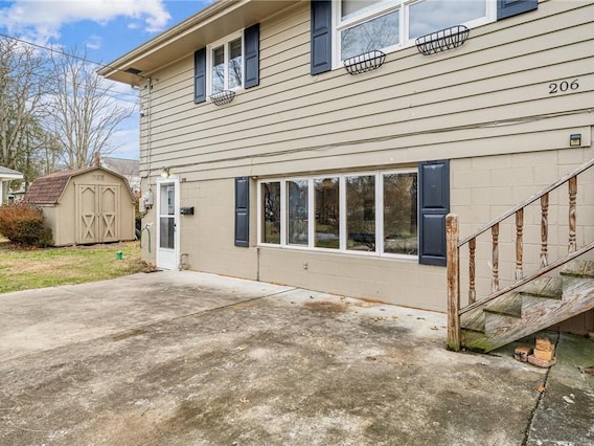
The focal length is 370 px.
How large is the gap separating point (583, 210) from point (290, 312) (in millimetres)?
3116

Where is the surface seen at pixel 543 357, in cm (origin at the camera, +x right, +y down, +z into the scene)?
(189, 103, 287)

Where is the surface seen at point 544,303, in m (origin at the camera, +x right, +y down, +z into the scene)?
(1.87, 0.61, 2.82)

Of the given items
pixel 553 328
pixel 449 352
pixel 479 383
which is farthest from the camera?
pixel 553 328

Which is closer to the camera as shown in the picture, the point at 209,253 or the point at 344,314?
the point at 344,314

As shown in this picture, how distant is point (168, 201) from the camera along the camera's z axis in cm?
798

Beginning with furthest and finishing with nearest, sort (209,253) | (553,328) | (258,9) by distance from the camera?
1. (209,253)
2. (258,9)
3. (553,328)

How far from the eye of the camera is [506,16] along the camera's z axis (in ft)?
12.6

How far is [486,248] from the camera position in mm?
4065

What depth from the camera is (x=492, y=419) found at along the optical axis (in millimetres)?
2115

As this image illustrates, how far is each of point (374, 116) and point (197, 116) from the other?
153 inches

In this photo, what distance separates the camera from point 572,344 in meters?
3.29

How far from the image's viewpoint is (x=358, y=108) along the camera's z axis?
502 cm

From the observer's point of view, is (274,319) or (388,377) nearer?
(388,377)

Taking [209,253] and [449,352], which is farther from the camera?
[209,253]

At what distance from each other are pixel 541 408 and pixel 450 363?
724 millimetres

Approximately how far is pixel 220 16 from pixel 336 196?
3490 millimetres

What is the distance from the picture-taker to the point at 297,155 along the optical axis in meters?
5.72

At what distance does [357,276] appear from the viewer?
512 cm

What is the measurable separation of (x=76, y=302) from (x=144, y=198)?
361 centimetres

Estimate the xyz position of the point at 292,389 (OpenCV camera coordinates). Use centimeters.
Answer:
(-3, 112, 250)

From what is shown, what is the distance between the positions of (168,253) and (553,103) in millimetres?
6977

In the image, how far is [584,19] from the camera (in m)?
3.47
